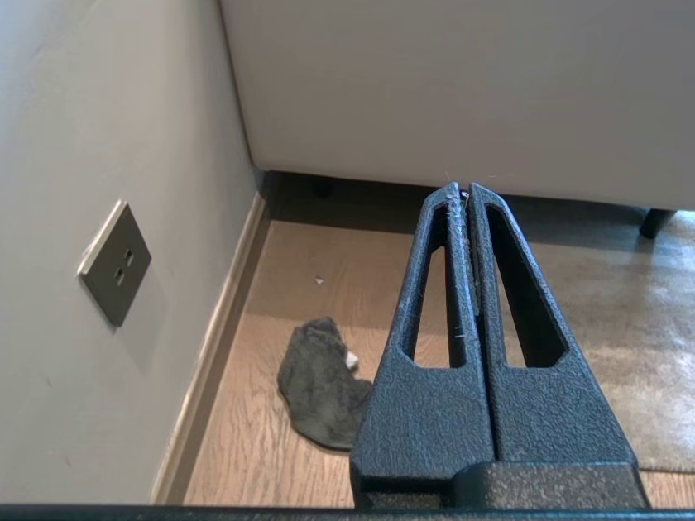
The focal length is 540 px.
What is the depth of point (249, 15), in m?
0.682
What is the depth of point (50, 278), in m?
0.399
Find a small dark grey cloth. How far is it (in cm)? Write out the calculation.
Location: (327, 396)
Opposite edges: (305, 436), (341, 336)
Size in the image = sqrt((341 - 305)^2 + (436 - 336)^2) = 106 px
True size: about 14.8 cm
Depth = focal length * true size / size in the image = 540 * 14.8 / 106 = 75.4 cm
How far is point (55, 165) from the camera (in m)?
0.390
